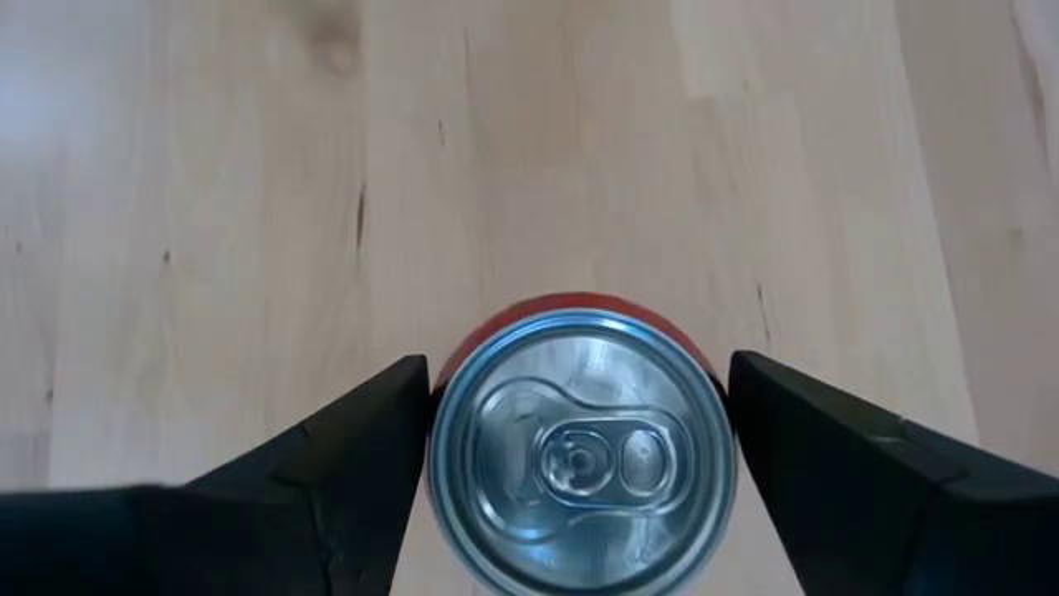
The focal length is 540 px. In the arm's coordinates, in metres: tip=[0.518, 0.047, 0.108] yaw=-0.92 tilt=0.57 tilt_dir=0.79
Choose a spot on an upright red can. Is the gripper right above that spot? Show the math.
Upright red can: at (579, 447)
Going straight down, the gripper lands at: (579, 390)
Offset right in the image ≈ 0.000 m
Offset up in the image ≈ -0.010 m
Image right, in the arm's axes = (cos(yaw), sin(yaw)) = (cos(-0.92), sin(-0.92)) = (0.606, -0.796)
Image up, in the arm's axes = (-sin(yaw), cos(yaw)) = (0.796, 0.606)
Move = offset right × image right + offset up × image up = 0.000 × (0.606, -0.796) + (-0.010) × (0.796, 0.606) = (-0.008, -0.006) m
Target = tip + move = (0.518, 0.047) + (-0.008, -0.006) = (0.510, 0.041) m
Length of the move = √((-0.008)² + (-0.006)²) = 0.010 m
Lined up (within 0.02 m)? 0.010 < 0.02, so yes
